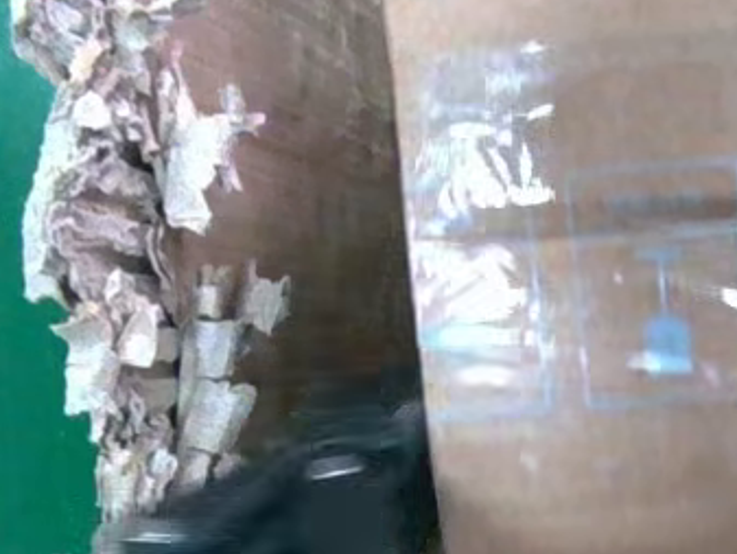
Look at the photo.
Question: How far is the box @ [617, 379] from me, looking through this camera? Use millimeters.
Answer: The box @ [617, 379] sits about 123 mm away.

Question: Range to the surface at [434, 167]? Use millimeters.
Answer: 127 mm.

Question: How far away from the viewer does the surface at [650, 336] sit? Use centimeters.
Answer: Approximately 12.2 cm.

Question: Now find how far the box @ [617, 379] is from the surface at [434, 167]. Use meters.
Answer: My estimate is 0.037 m.

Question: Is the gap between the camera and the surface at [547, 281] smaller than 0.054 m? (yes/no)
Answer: no

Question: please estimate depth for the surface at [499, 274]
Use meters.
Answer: I'd say 0.126 m.

